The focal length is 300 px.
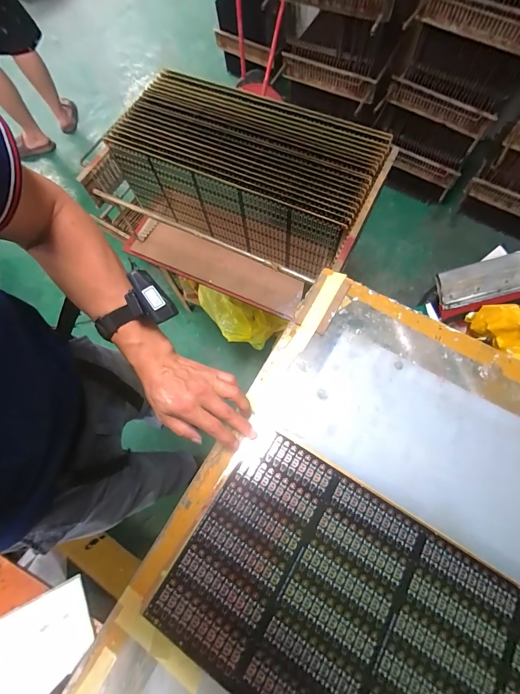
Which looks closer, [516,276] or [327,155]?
[327,155]

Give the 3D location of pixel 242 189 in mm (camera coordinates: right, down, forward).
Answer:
(-37, -337, 649)

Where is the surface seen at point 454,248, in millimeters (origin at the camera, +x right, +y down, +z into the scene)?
(918, -465, 1410)

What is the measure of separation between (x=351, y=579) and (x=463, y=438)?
232 mm

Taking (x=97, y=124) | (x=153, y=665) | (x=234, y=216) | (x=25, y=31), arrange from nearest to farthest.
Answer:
(x=153, y=665), (x=234, y=216), (x=25, y=31), (x=97, y=124)

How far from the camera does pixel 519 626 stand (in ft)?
1.07

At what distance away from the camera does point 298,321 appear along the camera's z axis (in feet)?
1.51

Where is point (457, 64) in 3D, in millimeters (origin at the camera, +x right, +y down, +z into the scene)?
(695, -991, 1053)

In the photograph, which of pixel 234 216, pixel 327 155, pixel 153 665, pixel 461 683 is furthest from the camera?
pixel 234 216

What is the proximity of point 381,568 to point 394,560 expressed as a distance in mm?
20

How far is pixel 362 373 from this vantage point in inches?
17.23

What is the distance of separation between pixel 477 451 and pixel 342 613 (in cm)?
26.2

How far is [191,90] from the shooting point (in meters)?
0.74

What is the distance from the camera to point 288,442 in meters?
0.41

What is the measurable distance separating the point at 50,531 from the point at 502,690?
0.59 meters

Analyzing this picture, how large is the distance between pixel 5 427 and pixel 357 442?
0.39 meters

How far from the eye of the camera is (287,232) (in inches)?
27.95

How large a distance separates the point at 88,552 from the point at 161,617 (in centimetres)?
77.2

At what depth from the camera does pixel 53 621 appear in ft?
2.14

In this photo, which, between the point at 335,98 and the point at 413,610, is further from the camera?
the point at 335,98

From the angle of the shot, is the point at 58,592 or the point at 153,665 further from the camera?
the point at 58,592

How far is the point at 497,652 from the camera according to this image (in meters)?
0.32

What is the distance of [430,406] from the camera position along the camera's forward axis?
419mm
